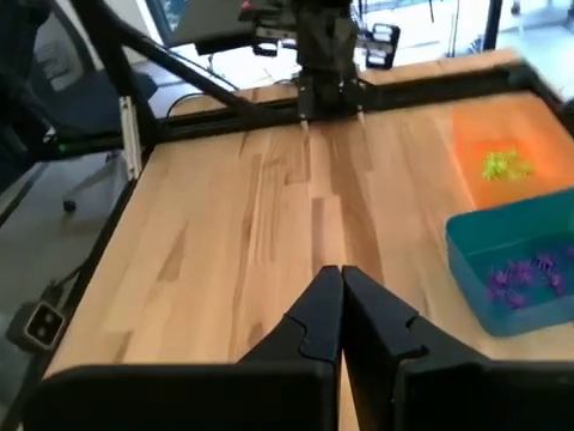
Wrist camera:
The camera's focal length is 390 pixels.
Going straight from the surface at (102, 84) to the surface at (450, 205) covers 1991 mm.
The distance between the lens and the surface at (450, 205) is 526 mm.
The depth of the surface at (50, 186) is 2446 mm.
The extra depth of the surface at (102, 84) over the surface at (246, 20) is 1021 mm.
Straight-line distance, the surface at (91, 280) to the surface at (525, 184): 621 mm.
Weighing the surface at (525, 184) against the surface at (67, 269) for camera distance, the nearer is the surface at (525, 184).
